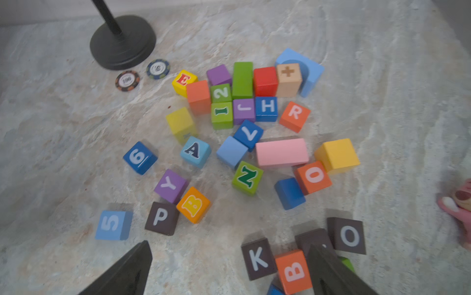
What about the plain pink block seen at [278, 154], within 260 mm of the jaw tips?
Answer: yep
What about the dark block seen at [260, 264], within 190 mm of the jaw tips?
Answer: yep
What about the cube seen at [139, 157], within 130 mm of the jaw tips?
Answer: nope
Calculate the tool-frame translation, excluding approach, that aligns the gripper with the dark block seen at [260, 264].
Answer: right: 33 mm, then down: 79 mm
